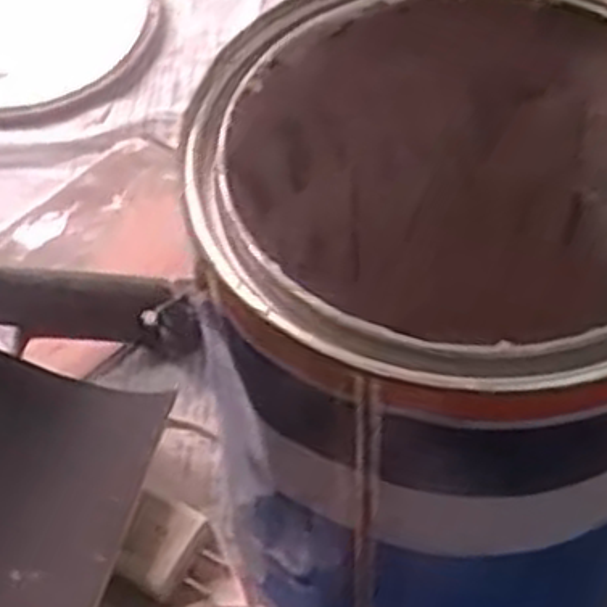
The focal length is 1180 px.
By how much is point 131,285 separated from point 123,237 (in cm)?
6.1

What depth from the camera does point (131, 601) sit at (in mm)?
474

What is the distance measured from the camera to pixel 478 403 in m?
0.285

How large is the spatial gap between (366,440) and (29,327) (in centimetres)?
23.0

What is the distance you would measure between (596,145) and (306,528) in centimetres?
18.2

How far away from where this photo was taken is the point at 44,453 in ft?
1.597

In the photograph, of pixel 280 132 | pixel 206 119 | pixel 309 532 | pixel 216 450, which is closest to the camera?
pixel 206 119

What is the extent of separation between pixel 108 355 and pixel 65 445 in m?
0.058

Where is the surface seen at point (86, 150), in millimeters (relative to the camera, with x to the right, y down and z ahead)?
(-113, -80, 609)

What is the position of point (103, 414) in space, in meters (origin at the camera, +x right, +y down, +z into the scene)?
(-0.083, 0.046, 0.492)

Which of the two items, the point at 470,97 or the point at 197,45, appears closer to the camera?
the point at 470,97

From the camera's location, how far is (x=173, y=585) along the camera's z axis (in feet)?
1.512

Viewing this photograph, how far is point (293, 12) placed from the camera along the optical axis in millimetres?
368

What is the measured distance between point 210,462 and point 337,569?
8.3cm

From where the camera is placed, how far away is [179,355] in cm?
53.7

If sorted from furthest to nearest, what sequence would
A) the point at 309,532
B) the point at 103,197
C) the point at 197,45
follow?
1. the point at 197,45
2. the point at 103,197
3. the point at 309,532

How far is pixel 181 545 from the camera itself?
0.461 metres

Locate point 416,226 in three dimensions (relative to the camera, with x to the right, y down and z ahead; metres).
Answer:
(0.046, -0.032, 0.484)

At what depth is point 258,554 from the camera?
1.501ft

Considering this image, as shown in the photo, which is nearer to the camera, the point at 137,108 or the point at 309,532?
the point at 309,532

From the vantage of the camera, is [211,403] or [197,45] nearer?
[211,403]

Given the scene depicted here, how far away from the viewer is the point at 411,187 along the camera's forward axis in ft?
1.533

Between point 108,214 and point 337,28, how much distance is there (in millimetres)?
246
